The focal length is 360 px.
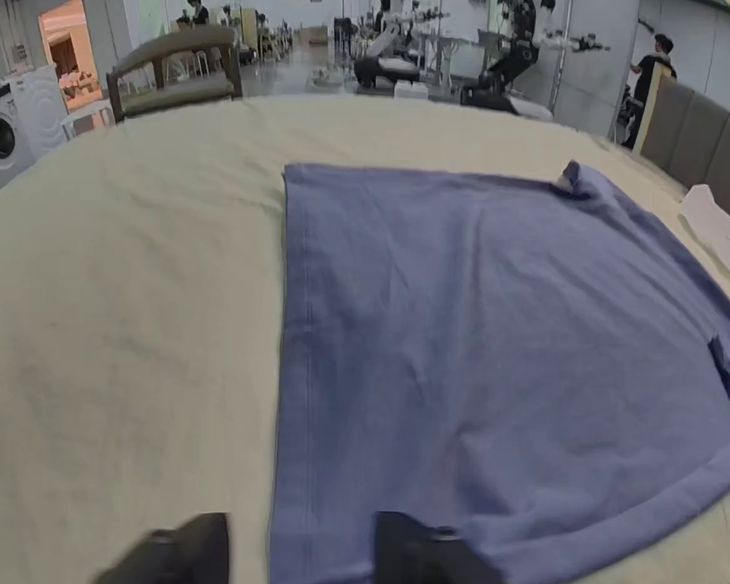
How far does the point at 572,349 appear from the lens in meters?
0.267

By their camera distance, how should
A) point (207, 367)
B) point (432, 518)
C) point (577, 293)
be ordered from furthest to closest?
point (577, 293), point (207, 367), point (432, 518)

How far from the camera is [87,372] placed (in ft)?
0.658

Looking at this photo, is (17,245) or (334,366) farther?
(17,245)

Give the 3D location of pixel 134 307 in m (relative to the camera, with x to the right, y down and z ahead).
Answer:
(-0.190, 0.006, 0.253)

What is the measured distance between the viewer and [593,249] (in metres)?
0.402

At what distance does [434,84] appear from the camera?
3.755 meters

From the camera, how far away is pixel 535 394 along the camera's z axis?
227 mm

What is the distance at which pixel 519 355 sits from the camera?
25.3cm

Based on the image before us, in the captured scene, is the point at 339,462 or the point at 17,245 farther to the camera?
the point at 17,245

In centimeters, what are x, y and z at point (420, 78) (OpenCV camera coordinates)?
(73.9, -255.0, 380.7)

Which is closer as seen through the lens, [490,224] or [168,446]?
[168,446]

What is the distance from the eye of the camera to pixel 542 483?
175 millimetres

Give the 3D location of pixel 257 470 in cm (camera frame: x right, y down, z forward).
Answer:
(-5.7, 9.7, 17.0)

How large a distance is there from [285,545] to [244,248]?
0.257m

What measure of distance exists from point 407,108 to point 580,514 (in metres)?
0.892

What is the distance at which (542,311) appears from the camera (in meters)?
0.296

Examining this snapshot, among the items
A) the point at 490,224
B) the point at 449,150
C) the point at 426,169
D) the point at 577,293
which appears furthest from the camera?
the point at 449,150

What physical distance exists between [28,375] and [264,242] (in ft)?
0.798

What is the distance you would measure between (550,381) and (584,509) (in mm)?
96

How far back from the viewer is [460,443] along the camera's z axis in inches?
7.57

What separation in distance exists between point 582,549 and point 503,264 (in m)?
0.256

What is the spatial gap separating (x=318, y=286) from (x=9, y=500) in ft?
0.923
